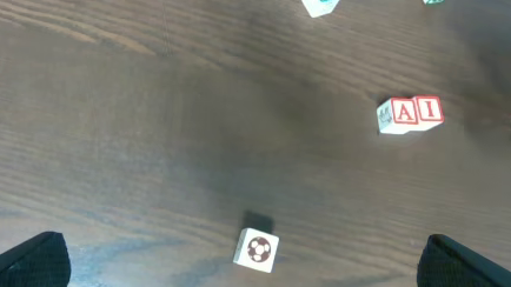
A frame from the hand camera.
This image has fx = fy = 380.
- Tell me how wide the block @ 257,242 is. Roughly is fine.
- 3 centimeters
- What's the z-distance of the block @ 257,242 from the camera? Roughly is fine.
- 33 centimeters
